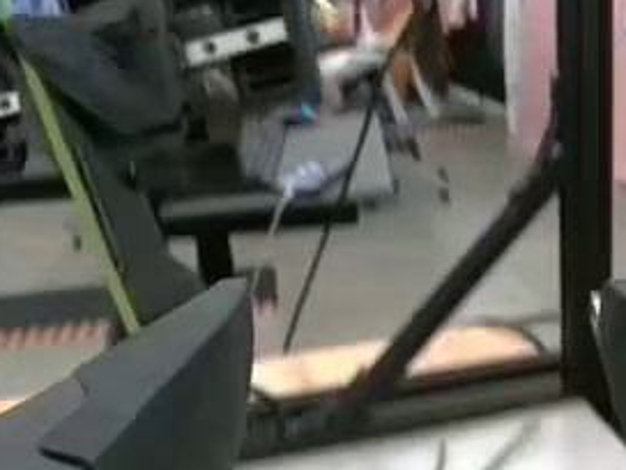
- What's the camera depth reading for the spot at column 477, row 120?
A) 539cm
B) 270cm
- A)
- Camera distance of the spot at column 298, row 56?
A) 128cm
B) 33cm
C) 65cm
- B)
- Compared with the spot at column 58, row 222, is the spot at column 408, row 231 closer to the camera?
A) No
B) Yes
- B)
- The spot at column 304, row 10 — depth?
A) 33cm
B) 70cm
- A)
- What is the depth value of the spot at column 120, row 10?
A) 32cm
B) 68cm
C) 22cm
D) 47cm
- A)
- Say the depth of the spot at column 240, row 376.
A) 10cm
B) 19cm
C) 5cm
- A)
